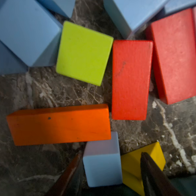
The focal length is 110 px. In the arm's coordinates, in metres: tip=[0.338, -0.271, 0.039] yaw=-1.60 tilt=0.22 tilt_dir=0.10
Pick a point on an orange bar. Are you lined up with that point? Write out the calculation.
Orange bar: pixel (60, 124)
Spot straight below the gripper: (110, 157)
Error right in the picture ≈ -0.045 m
Error up in the picture ≈ 0.025 m
Picture right, in the arm's axes = (cos(yaw), sin(yaw)) = (cos(-1.60), sin(-1.60)) = (-0.029, -1.000)
Picture up, in the arm's axes = (-sin(yaw), cos(yaw)) = (1.000, -0.029)
Move = error right · picture right + error up · picture up = -0.045 · (-0.029, -1.000) + 0.025 · (1.000, -0.029) = (0.026, 0.044) m
New position = tip + move = (0.338, -0.271) + (0.026, 0.044) = (0.364, -0.227) m
Distance to move = √(0.026² + 0.044²) = 0.051 m
Lined up (within 0.02 m)? 0.051 ≥ 0.02, so no
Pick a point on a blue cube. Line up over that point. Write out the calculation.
Blue cube: pixel (102, 167)
Spot straight below the gripper: (110, 157)
Error right in the picture ≈ -0.007 m
Error up in the picture ≈ -0.004 m
Picture right, in the arm's axes = (cos(yaw), sin(yaw)) = (cos(-1.60), sin(-1.60)) = (-0.029, -1.000)
Picture up, in the arm's axes = (-sin(yaw), cos(yaw)) = (1.000, -0.029)
Move = error right · picture right + error up · picture up = -0.007 · (-0.029, -1.000) + (-0.004) · (1.000, -0.029) = (-0.004, 0.007) m
New position = tip + move = (0.338, -0.271) + (-0.004, 0.007) = (0.334, -0.264) m
Distance to move = √((-0.004)² + 0.007²) = 0.008 m
Already lined up (within 0.02 m)? 0.008 < 0.02, so yes
